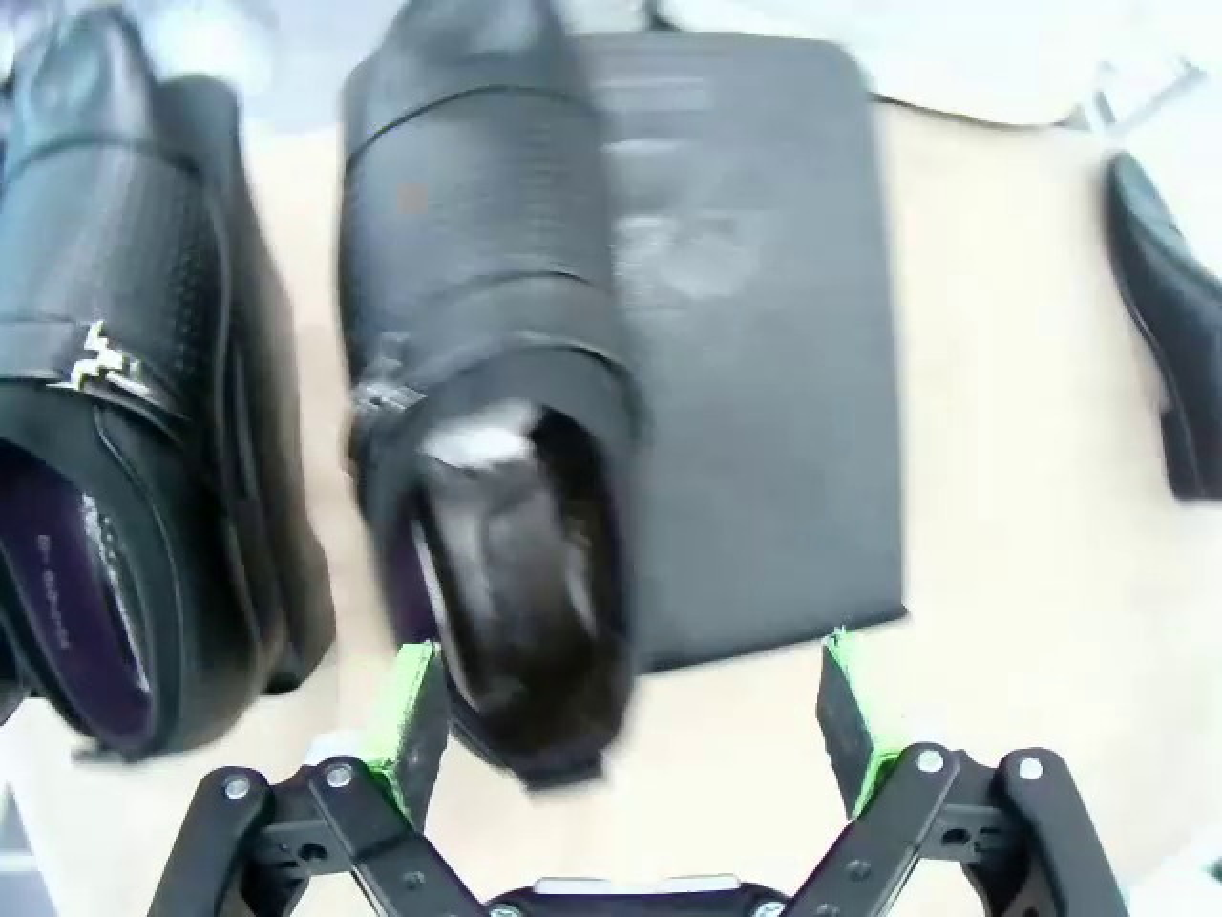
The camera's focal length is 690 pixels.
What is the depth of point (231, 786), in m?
0.09
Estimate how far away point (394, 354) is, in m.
0.17
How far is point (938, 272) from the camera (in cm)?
37.0
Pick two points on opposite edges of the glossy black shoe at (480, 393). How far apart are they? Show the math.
Physical size ≈ 7.2 cm
Edges: (352, 401), (635, 385)
Size in the image = √((635 - 352)² + (401 - 385)²) = 283 px
